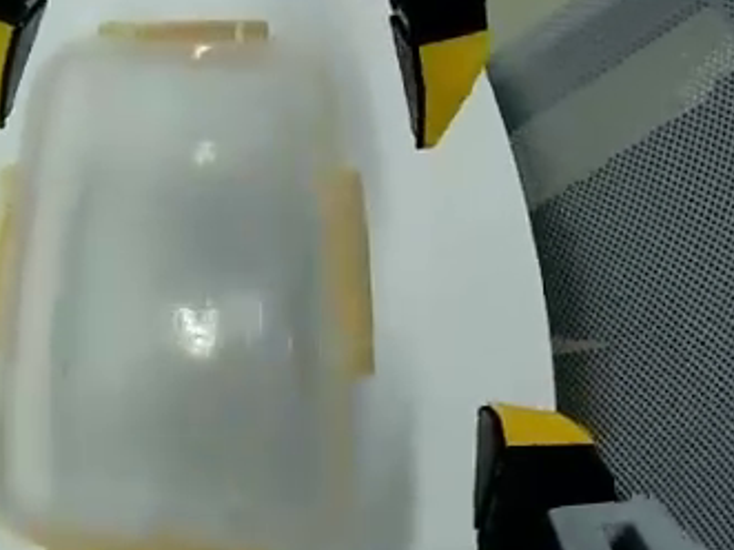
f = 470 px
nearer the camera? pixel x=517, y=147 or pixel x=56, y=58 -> Pixel x=56, y=58
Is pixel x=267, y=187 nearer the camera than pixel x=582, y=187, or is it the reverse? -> Pixel x=267, y=187
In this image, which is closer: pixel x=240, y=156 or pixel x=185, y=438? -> Pixel x=185, y=438
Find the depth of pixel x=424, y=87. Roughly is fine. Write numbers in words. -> One hundred thirty-three millimetres
